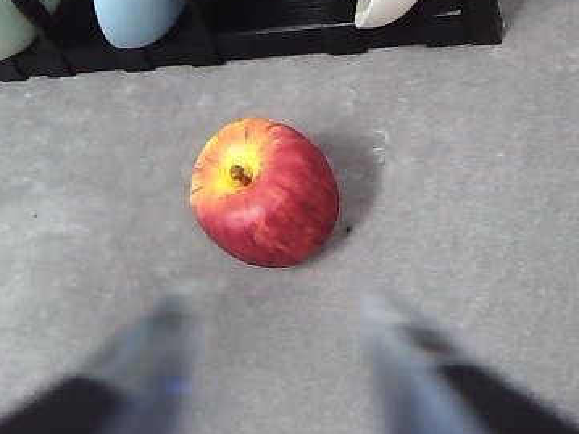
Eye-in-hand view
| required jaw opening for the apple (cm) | 7.6 |
